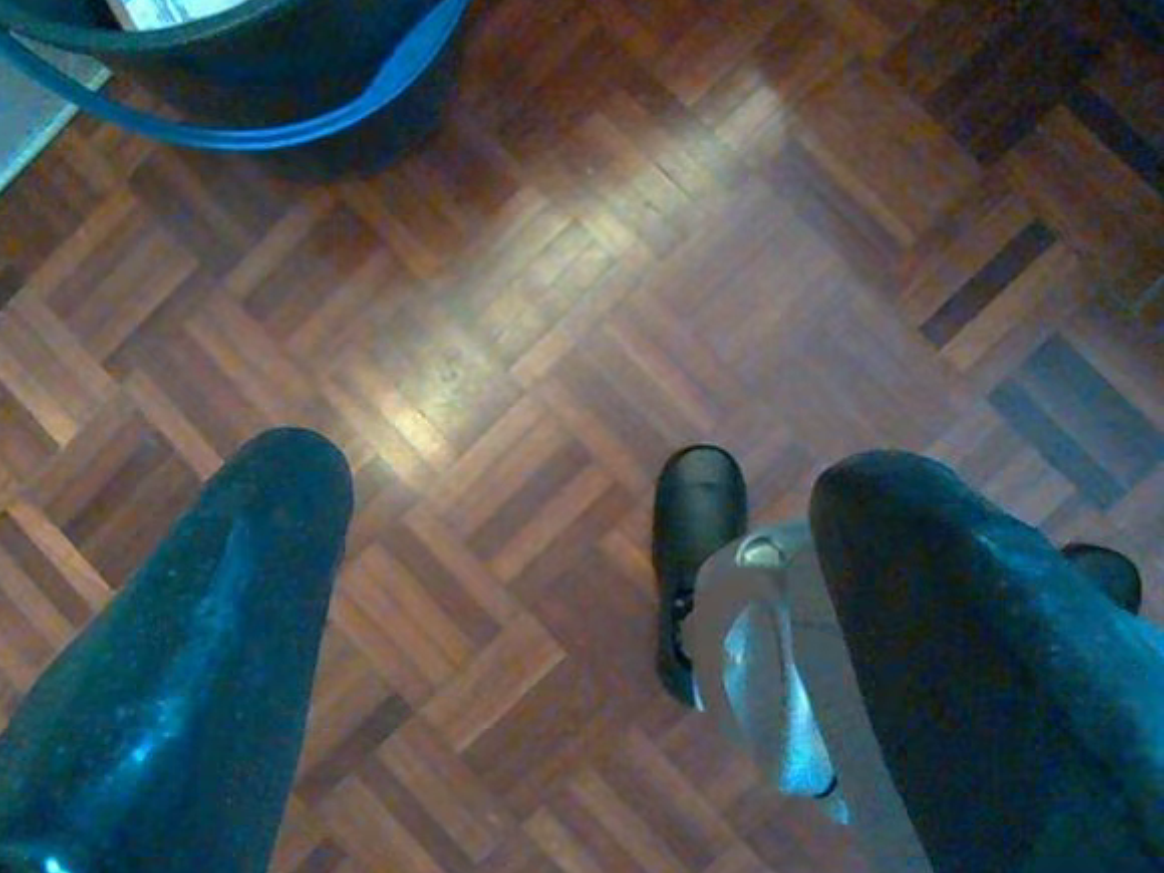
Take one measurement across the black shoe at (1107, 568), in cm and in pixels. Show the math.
True size ≈ 5.7 cm
Edges: (1082, 544), (1141, 599)
Size in the image = √((1141 - 1082)² + (599 - 544)²) = 81 px
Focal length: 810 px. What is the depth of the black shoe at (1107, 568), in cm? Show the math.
Distance from the camera = focal length · true size / size in the image = 810 · 5.7 / 81 = 57.0 cm
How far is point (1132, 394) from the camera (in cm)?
60.5
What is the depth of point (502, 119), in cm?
65.6
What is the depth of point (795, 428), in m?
0.631
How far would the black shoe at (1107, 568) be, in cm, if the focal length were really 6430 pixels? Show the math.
Distance from the camera = focal length · true size / size in the image = 6430 · 5.7 / 81 = 452.5 cm
